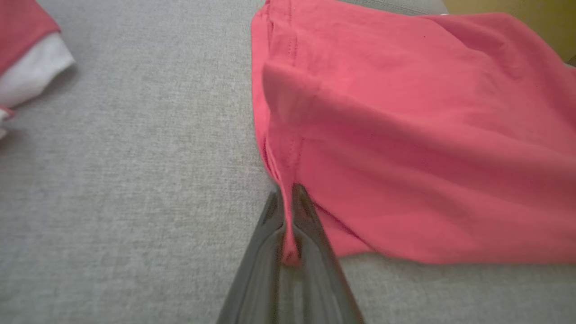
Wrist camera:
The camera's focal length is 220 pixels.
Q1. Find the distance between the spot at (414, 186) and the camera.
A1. Around 10.0 centimeters.

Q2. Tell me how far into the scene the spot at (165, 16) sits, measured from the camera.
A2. About 16.1 centimeters from the camera.

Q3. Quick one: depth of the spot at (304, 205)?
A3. Maybe 8.9 centimeters.

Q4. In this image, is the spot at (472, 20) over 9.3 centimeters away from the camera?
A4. Yes.

